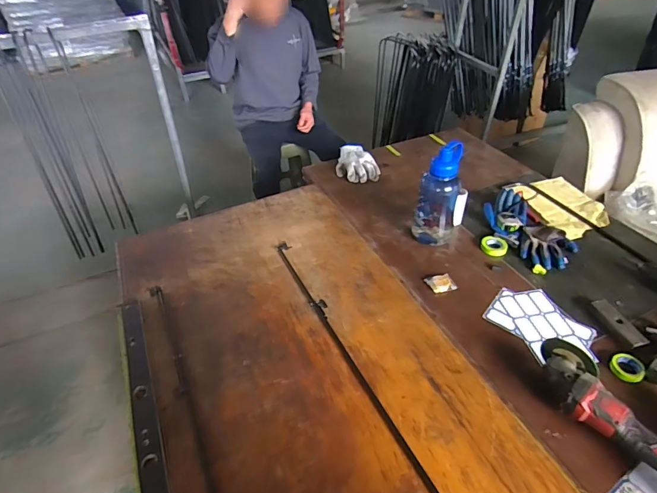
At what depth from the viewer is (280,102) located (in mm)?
2119

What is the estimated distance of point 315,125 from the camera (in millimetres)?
2082

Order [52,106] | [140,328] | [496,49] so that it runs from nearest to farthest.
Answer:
1. [140,328]
2. [52,106]
3. [496,49]

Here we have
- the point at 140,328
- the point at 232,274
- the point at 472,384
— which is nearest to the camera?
the point at 472,384

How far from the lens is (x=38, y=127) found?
1612 millimetres

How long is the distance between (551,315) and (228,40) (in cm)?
164.3

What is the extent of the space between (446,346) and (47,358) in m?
1.744

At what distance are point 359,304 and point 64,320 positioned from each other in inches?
63.37

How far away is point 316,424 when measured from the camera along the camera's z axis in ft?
2.524

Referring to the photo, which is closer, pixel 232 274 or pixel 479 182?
pixel 232 274

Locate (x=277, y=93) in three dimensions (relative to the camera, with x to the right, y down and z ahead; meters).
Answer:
(-0.258, -0.776, 2.088)

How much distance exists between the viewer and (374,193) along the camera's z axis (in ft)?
4.375

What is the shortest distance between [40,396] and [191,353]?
121.3 centimetres

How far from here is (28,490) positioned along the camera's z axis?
1.458m

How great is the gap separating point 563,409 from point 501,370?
0.125 meters

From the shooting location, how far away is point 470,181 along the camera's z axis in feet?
5.131

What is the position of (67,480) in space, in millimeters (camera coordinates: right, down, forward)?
(-928, 831, 1465)

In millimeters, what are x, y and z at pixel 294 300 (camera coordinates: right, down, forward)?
(-81, 132, 996)

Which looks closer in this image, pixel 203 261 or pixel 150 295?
pixel 150 295

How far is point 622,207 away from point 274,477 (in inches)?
58.95

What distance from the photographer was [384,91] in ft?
8.401

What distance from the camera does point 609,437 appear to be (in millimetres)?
688

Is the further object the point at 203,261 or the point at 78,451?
the point at 78,451
